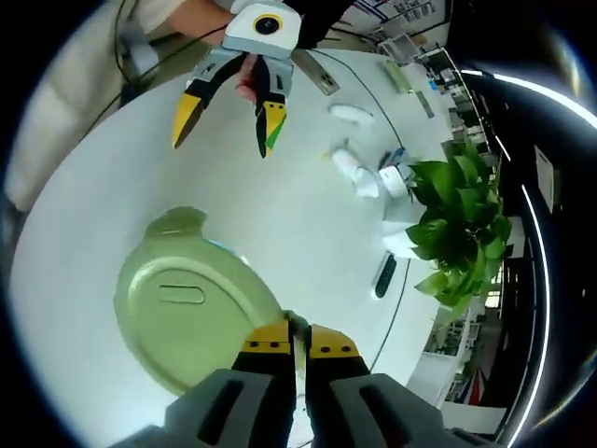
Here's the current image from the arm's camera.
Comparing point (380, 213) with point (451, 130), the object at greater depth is point (451, 130).
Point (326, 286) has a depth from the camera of 344 mm.
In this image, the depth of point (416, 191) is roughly 350 mm.
